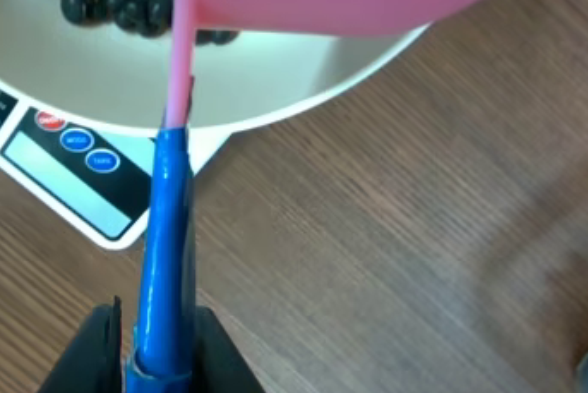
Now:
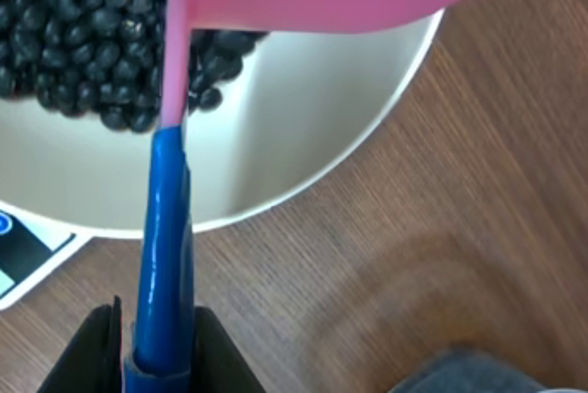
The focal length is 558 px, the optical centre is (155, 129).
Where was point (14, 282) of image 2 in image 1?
[130, 219]
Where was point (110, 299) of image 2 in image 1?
[235, 238]
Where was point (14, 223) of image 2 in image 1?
[121, 159]
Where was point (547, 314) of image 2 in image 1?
out of view
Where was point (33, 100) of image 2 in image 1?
[110, 24]
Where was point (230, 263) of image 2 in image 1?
[364, 193]
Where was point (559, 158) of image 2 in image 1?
out of view
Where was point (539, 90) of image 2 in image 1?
out of view
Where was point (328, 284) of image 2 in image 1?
[493, 212]
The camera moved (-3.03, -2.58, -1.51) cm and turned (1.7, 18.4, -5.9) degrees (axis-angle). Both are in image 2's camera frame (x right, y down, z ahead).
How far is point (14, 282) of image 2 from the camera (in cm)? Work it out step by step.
In image 1: (130, 219)
Lens distortion: small
With the camera's turn undone = (130, 219) rotated by (-1.7, -18.4, 5.9) degrees = (-70, 230)
Shift in x = -70 - 14 = -84 px
Pixels from centre = -70 - 155 = -225 px
Depth = (focal length · move right - pixels from centre · move ahead) / shift = (558 · (-3.03) - (-225) · (-1.51)) / (-84) = (-1690.74 - 339.75) / (-84) = -2030.49 / (-84) = 24.2 cm
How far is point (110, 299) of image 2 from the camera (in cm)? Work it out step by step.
In image 1: (235, 238)
Lens distortion: small
With the camera's turn undone = (235, 238) rotated by (-1.7, -18.4, 5.9) degrees = (42, 255)
Shift in x = 42 - 110 = -68 px
Pixels from centre = 42 - 155 = -113 px
Depth = (focal length · move right - pixels from centre · move ahead) / shift = (558 · (-3.03) - (-113) · (-1.51)) / (-68) = (-1690.74 - 170.63) / (-68) = -1861.37 / (-68) = 27.4 cm
